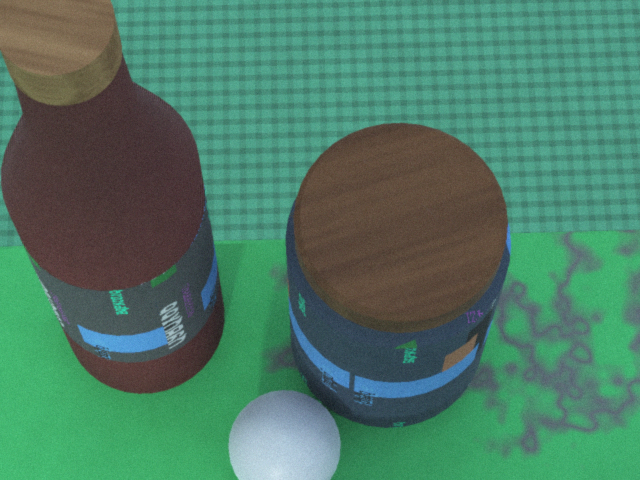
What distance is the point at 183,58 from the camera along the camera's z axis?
1.552 m

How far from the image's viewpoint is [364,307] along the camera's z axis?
1.642ft

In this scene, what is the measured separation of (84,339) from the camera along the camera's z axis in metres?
0.568

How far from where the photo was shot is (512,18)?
1.567 m

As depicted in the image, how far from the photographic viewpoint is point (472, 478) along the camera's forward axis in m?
0.605

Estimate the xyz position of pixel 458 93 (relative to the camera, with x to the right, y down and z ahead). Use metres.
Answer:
(0.128, -0.136, 1.539)

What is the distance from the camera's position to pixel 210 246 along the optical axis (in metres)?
0.548

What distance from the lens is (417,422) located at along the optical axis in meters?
0.605

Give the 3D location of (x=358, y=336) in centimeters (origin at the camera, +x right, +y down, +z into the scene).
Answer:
(1.2, 3.0, 51.7)

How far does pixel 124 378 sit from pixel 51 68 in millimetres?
213

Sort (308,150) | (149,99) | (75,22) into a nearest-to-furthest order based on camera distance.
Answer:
(75,22) < (149,99) < (308,150)

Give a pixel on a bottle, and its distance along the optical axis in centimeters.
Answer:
[108, 200], 46.8 centimeters

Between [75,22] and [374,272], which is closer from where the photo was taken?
[75,22]

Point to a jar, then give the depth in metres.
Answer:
[394, 272], 0.504 metres

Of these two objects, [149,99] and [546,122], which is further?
[546,122]

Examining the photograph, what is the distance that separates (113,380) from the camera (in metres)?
0.606

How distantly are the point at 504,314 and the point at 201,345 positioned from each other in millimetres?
117

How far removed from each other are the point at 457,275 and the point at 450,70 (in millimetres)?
1060
